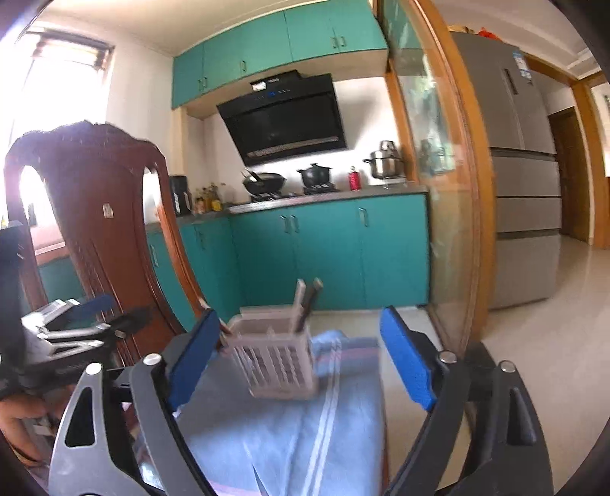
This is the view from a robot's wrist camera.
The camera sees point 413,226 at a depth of 50.1 inches.
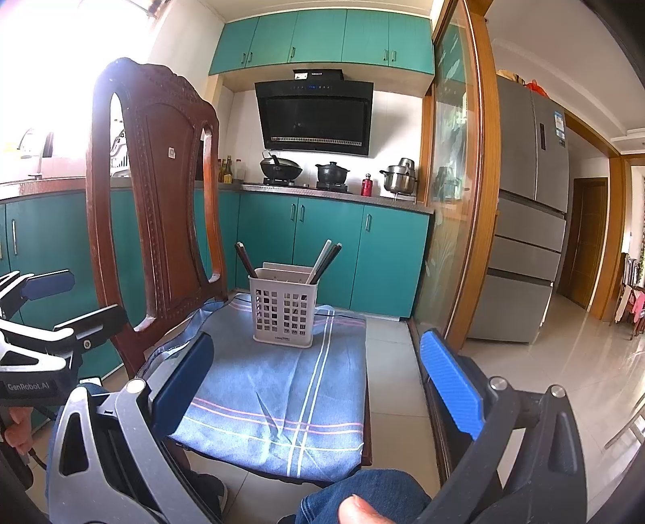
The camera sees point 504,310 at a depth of 50.4 inches.
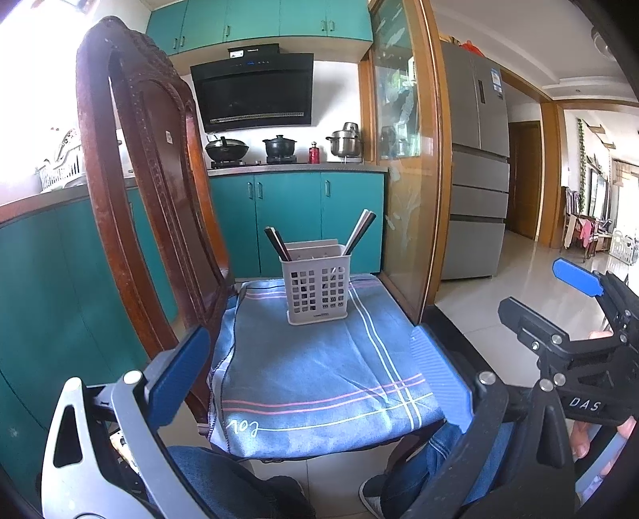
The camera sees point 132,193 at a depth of 30.9 inches.
